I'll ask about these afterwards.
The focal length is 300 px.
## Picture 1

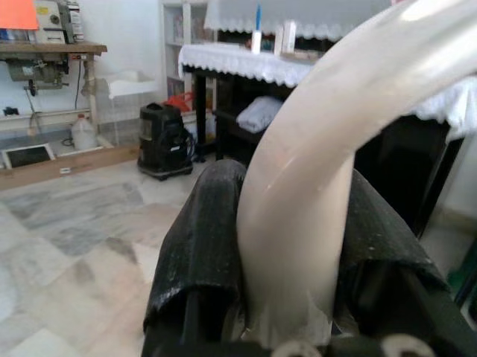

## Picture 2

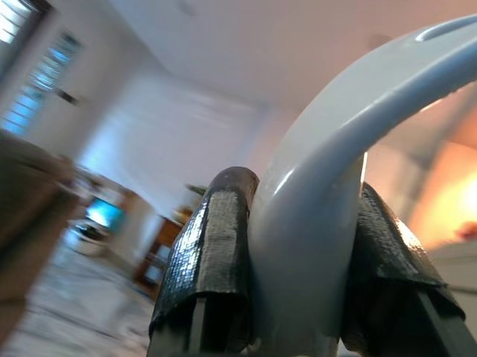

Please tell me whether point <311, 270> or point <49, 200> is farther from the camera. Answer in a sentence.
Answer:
Comparing point <49, 200> and point <311, 270>, the more distant object is point <49, 200>.
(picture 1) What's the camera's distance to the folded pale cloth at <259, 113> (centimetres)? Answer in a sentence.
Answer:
The range from the camera to the folded pale cloth at <259, 113> is 132.9 cm.
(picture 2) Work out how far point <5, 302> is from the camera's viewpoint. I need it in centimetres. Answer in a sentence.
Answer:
The distance between the lens and point <5, 302> is 85.7 cm.
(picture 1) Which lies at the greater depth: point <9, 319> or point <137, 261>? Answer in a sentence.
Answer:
Of point <9, 319> and point <137, 261>, the more remote from the camera is point <137, 261>.
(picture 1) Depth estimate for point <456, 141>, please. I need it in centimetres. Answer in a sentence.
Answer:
The estimated depth of point <456, 141> from the camera is 102.7 cm.
